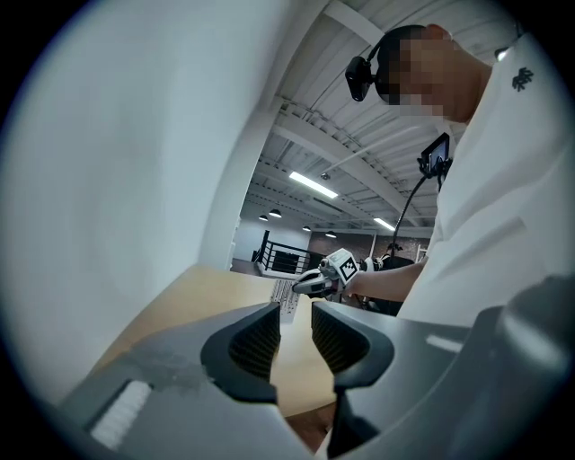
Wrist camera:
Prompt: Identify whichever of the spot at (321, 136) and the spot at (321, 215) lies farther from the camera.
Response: The farther one is the spot at (321, 215).

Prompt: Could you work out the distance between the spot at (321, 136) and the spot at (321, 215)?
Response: It comes to 2964 mm.

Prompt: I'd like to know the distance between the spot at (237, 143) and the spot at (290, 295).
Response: ~1496 mm

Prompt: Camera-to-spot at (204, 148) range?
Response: Looks like 526 mm.

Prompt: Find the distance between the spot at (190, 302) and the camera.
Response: It's roughly 444 mm from the lens.

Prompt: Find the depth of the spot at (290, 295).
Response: About 356 mm from the camera.

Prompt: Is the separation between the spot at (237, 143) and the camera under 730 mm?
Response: no

